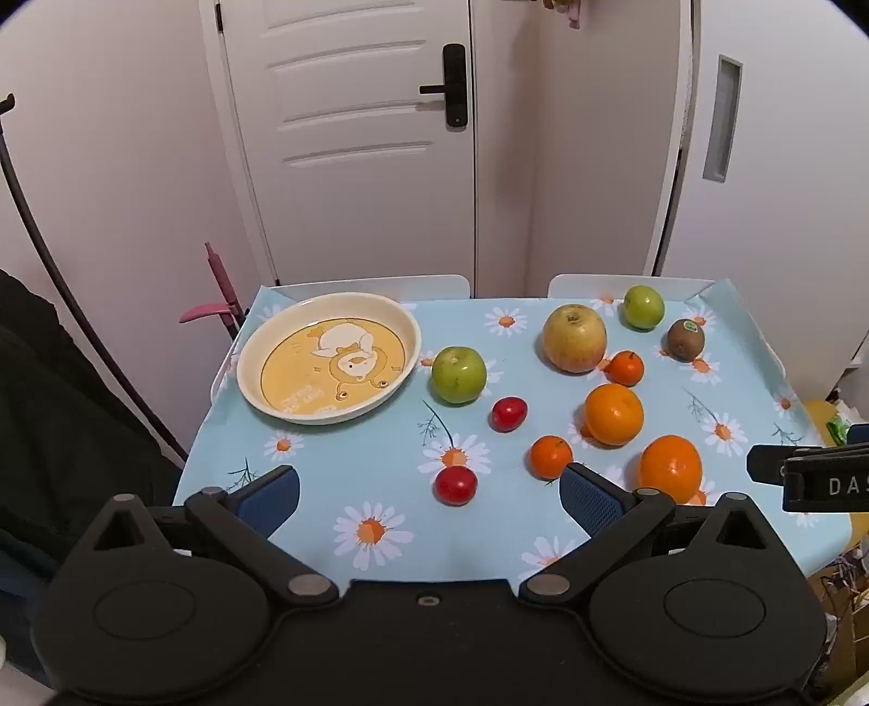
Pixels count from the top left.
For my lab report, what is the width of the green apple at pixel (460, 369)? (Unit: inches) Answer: Around 2.0 in.
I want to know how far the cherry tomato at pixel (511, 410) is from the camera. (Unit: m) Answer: Around 0.359 m.
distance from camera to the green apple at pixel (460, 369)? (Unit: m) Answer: Around 0.372 m.
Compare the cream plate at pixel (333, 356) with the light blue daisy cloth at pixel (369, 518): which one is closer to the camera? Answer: The light blue daisy cloth.
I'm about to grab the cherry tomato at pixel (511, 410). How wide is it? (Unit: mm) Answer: Around 33 mm.
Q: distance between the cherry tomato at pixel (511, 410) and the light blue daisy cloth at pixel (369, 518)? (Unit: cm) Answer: Around 15.5 cm.
